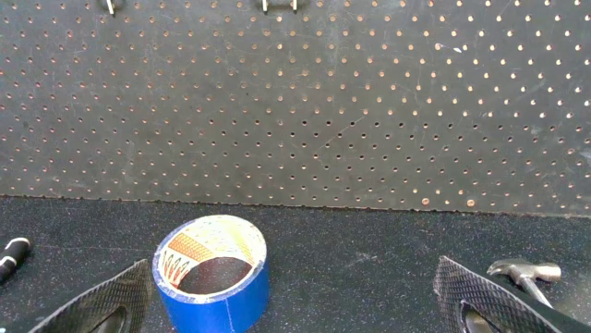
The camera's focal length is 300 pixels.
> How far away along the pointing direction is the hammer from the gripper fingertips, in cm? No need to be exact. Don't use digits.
twelve centimetres
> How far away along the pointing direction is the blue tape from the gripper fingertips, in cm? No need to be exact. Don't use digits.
seven centimetres
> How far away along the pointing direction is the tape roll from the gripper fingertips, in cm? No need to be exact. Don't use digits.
six centimetres
